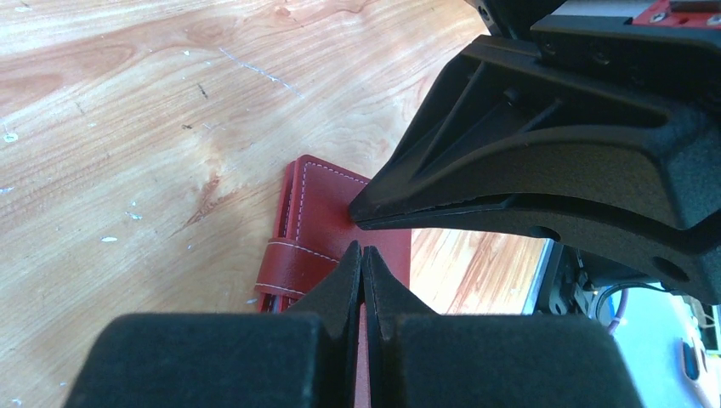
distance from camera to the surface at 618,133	6.6 centimeters
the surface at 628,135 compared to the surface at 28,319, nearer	The surface at 628,135
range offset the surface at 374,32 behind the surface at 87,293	12.8 centimeters
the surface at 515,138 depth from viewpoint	8.9 centimeters
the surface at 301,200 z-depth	14.9 centimeters
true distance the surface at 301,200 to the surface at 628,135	11.2 centimeters
